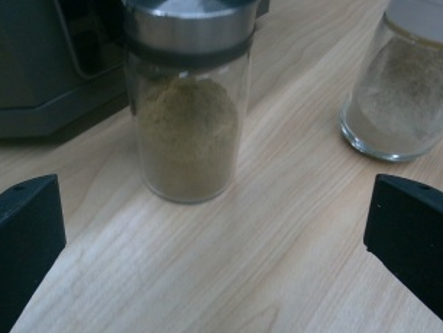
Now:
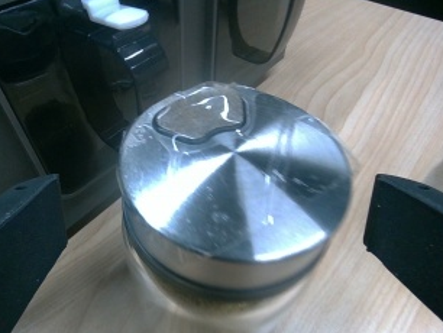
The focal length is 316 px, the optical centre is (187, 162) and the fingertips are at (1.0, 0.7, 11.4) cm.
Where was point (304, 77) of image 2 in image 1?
[288, 30]
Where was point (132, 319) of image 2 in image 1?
[134, 174]
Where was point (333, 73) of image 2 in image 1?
[315, 28]
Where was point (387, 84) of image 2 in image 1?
[361, 36]
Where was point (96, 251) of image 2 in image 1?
[107, 137]
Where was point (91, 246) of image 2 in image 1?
[104, 134]
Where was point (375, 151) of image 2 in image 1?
[342, 79]
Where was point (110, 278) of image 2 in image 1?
[118, 152]
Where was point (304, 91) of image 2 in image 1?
[287, 40]
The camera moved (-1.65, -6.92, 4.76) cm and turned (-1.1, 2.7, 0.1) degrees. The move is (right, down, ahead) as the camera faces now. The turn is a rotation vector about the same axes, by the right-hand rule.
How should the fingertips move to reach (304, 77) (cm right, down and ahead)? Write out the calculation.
Match in image 1: (288, 30)
Lens distortion: small
With the camera's turn undone = (288, 30) rotated by (1.1, -2.7, -0.1) degrees = (272, 25)
Shift in y = 25 - 77 = -52 px
Pixels from centre = 25 - 162 = -137 px
Depth = (focal length · move down - pixels from centre · move ahead) / shift = (316 · (-6.92) - (-137) · 4.76) / (-52) = (-2186.72 - (-652.12)) / (-52) = -1534.6 / (-52) = 29.5 cm
Right of the camera = (x - centre x) · depth / focal length = (304 - 187) · 29.5 / 316 = 10.9 cm
Down from the camera = (y - centre y) · depth / focal length = (77 - 162) · 29.5 / 316 = -7.9 cm
Offset = (right, down, depth) - fingertips = (10.9, -7.9, 29.5) - (1.0, 0.7, 11.4) = (9.9, -8.6, 18.1) cm
Between the fingers? no
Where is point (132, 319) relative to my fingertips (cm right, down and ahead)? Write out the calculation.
Match in image 1: (134, 174)
Lens distortion: small
With the camera's turn undone = (134, 174) rotated by (1.1, -2.7, -0.1) degrees = (119, 168)
Shift in y = 168 - 319 = -151 px
Pixels from centre = 168 - 162 = 6 px
Depth = (focal length · move down - pixels from centre · move ahead) / shift = (316 · (-6.92) - 6 · 4.76) / (-151) = (-2186.72 - 28.56) / (-151) = -2215.28 / (-151) = 14.7 cm
Right of the camera = (x - centre x) · depth / focal length = (132 - 187) · 14.7 / 316 = -2.6 cm
Down from the camera = (y - centre y) · depth / focal length = (319 - 162) · 14.7 / 316 = 7.3 cm
Offset = (right, down, depth) - fingertips = (-2.6, 7.3, 14.7) - (1.0, 0.7, 11.4) = (-3.6, 6.6, 3.3) cm
Between the fingers? no
